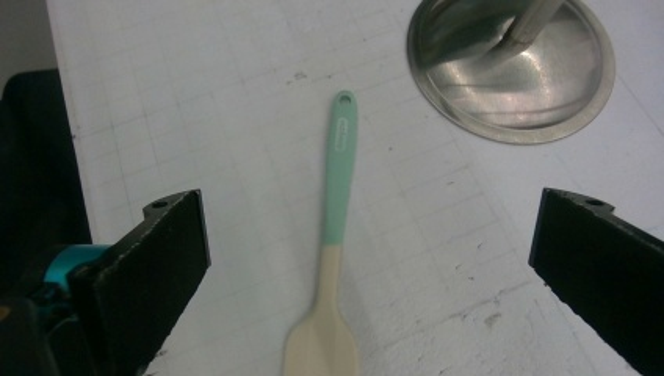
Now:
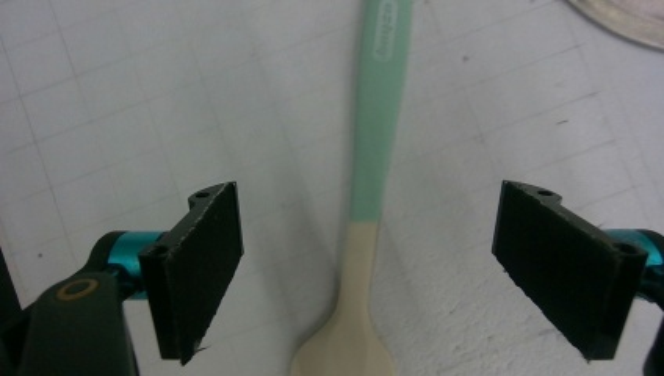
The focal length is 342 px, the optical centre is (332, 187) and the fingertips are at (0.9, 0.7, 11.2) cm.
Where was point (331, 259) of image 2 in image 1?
[312, 271]
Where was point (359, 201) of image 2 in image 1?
[329, 232]
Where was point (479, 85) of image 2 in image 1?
[399, 163]
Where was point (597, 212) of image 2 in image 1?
[477, 236]
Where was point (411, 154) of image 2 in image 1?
[360, 205]
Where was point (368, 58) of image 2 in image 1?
[332, 150]
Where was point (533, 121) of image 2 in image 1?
[433, 183]
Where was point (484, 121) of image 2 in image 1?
[404, 184]
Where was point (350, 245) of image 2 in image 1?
[324, 261]
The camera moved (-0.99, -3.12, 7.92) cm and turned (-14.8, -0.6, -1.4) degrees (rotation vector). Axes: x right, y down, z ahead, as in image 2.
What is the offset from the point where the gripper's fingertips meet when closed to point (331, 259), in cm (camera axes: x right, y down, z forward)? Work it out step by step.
Same point in image 1: (312, 271)
Lens distortion: small
Without the rotation = (312, 271) rotated by (14.8, 0.6, 1.4) degrees = (315, 181)
Disparity in y = 181 - 259 = -78 px
Pixels from centre = 181 - 187 = -6 px
Depth = (focal length * move down - pixels from centre * move ahead) / disparity = (342 * (-3.12) - (-6) * 7.92) / (-78) = (-1067.04 - (-47.52)) / (-78) = -1019.52 / (-78) = 13.1 cm
Right of the camera = (x - centre x) * depth / focal length = (331 - 332) * 13.1 / 342 = 0.0 cm
Down from the camera = (y - centre y) * depth / focal length = (259 - 187) * 13.1 / 342 = 2.8 cm
Offset = (right, down, depth) - fingertips = (0.0, 2.8, 13.1) - (0.9, 0.7, 11.2) = (-0.9, 2.1, 1.9) cm
Would closing now pinch that exact spot? no
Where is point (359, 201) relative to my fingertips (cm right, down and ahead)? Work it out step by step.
Same point in image 1: (329, 232)
Lens distortion: small
Without the rotation = (329, 232) rotated by (14.8, 0.6, 1.4) degrees = (333, 143)
Disparity in y = 143 - 201 = -58 px
Pixels from centre = 143 - 187 = -44 px
Depth = (focal length * move down - pixels from centre * move ahead) / disparity = (342 * (-3.12) - (-44) * 7.92) / (-58) = (-1067.04 - (-348.48)) / (-58) = -718.56 / (-58) = 12.4 cm
Right of the camera = (x - centre x) * depth / focal length = (359 - 332) * 12.4 / 342 = 1.0 cm
Down from the camera = (y - centre y) * depth / focal length = (201 - 187) * 12.4 / 342 = 0.5 cm
Offset = (right, down, depth) - fingertips = (1.0, 0.5, 12.4) - (0.9, 0.7, 11.2) = (0.1, -0.2, 1.2) cm
Would closing now pinch that exact spot? maybe
